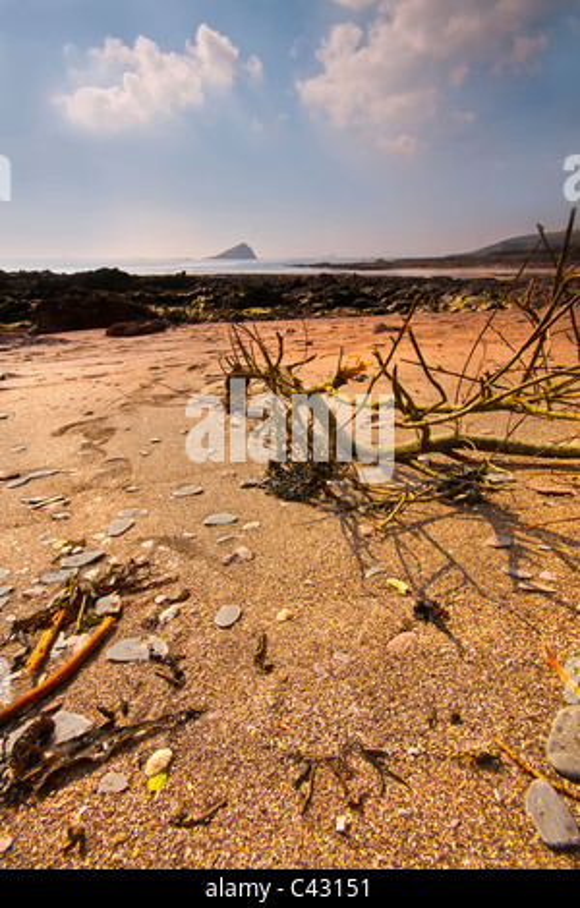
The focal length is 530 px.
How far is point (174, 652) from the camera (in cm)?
67.2
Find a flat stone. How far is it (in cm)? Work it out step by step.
Position in the image: (136, 650)
Endpoints: (107, 653), (165, 646)
Size in the image = sqrt((165 - 107)^2 + (653 - 646)^2) = 58 px
Actual size ≈ 7.5 cm
Depth = focal length * actual size / size in the image = 530 * 7.5 / 58 = 68.5 cm
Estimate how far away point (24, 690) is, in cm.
63.2
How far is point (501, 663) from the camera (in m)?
0.621
